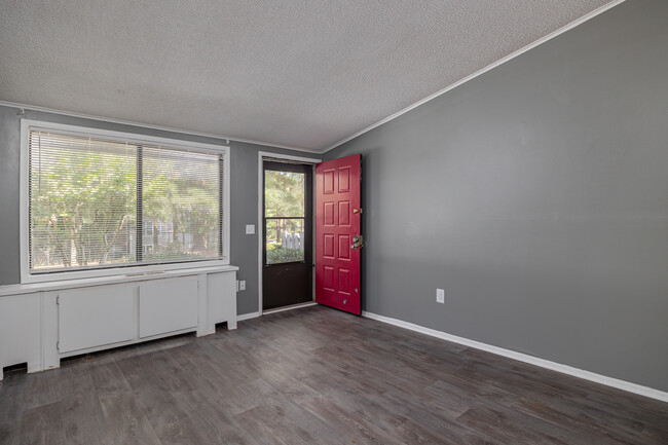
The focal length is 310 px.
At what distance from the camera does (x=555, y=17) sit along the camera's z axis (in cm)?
237

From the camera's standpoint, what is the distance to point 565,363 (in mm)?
2553

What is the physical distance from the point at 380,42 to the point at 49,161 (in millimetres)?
3307

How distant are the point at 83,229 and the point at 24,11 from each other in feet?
6.76

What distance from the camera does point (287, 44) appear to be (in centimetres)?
230

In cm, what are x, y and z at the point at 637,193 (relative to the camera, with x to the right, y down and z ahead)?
(218, -21, 225)

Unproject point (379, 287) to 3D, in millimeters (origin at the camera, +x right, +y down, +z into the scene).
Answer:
(594, 841, 4082)

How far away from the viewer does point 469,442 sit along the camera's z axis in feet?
5.86

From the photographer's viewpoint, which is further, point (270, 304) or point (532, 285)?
point (270, 304)

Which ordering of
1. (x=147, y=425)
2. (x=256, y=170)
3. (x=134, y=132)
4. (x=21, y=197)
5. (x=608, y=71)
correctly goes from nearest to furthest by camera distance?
1. (x=147, y=425)
2. (x=608, y=71)
3. (x=21, y=197)
4. (x=134, y=132)
5. (x=256, y=170)

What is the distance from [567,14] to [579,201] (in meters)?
1.41

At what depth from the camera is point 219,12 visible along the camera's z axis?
195 cm

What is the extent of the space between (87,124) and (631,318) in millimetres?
5095

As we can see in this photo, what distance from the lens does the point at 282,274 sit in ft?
15.3

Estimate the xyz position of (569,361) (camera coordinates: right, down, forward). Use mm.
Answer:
(1901, 1118, 2533)

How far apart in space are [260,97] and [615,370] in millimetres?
3730

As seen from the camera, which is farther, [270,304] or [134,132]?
[270,304]

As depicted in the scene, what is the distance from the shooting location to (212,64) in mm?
2484

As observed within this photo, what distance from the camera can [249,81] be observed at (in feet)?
9.14

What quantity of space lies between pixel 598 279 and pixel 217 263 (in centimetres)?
391

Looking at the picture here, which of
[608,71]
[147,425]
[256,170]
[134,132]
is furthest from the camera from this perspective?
[256,170]

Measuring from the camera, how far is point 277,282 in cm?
463

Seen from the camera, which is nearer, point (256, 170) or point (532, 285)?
point (532, 285)
